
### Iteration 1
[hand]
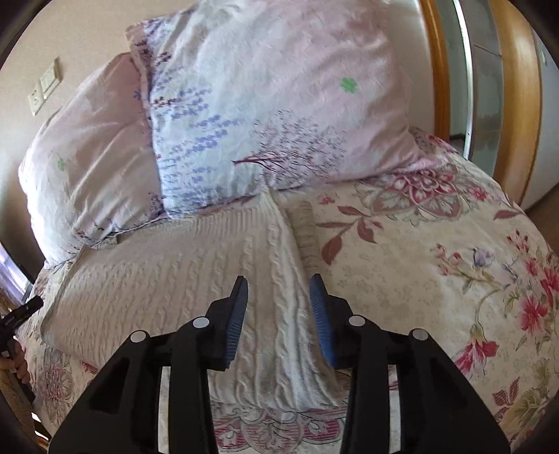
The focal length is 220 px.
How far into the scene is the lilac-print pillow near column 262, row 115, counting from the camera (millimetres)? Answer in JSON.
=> {"value_mm": 236}
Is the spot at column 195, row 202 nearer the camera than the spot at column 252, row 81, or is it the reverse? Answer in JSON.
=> {"value": "spot at column 252, row 81"}

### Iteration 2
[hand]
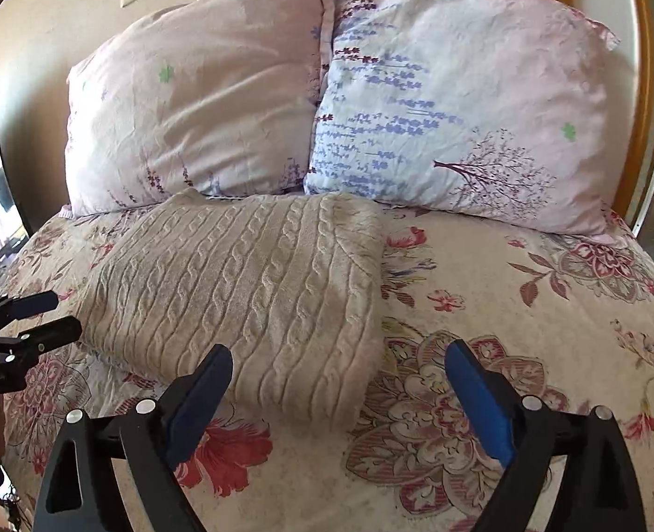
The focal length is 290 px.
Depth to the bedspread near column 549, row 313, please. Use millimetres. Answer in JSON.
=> {"value_mm": 185}
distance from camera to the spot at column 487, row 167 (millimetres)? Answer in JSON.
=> {"value_mm": 253}
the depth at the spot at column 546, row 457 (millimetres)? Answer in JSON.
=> {"value_mm": 42}
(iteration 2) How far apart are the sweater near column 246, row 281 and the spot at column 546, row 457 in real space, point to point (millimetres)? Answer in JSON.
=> {"value_mm": 173}
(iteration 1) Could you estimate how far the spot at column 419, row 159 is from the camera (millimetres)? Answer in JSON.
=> {"value_mm": 267}
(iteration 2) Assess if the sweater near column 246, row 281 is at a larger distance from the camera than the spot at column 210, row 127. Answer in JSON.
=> {"value": false}
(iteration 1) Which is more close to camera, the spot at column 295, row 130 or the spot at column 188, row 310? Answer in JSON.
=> {"value": "spot at column 188, row 310"}
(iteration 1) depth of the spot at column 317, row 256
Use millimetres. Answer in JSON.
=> {"value_mm": 200}
